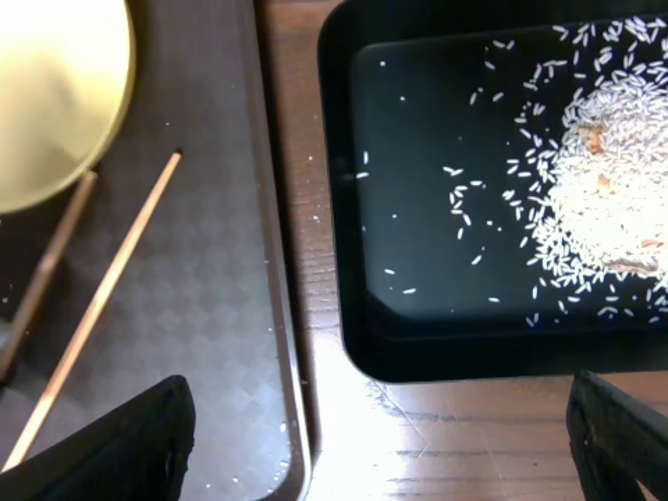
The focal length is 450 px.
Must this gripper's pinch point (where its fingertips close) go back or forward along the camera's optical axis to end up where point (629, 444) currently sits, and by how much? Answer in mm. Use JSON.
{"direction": "back", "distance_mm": 26}

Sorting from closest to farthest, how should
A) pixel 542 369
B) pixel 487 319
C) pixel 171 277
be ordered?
1. pixel 542 369
2. pixel 487 319
3. pixel 171 277

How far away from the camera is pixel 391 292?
10.18 inches

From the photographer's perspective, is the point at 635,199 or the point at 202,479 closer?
the point at 635,199

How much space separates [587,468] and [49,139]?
1.021 feet

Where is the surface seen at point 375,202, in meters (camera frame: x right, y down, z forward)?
(0.024, -0.027, 0.254)

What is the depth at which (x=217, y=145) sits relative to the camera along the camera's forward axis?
264mm

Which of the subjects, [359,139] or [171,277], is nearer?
[359,139]

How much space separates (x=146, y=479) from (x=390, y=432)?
207 millimetres

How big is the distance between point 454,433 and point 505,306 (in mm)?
83

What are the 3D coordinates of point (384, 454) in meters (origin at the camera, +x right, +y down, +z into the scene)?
(0.031, 0.124, 0.272)

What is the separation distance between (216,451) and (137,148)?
18.9cm

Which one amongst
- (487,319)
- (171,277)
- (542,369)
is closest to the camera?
(542,369)

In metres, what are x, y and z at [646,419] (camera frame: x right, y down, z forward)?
(0.051, 0.028, 0.069)

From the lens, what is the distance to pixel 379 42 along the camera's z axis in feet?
0.798

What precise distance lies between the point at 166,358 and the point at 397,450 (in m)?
0.151

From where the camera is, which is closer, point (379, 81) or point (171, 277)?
point (379, 81)

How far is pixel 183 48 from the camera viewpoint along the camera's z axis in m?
0.261

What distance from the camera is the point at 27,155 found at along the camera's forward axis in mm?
282

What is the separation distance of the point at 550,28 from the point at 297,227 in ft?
0.575

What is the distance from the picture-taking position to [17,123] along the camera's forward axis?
0.922 feet

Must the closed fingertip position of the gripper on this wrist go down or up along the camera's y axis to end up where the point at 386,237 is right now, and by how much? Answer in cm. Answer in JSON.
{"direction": "up", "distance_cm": 4.2}

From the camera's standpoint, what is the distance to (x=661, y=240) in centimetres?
23.0

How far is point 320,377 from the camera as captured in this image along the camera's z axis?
273 mm

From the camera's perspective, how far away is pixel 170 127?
0.268 meters

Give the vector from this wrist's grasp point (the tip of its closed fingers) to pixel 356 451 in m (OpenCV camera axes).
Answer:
(0.007, 0.088, 0.180)

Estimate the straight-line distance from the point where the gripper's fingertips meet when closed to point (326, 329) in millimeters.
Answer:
175
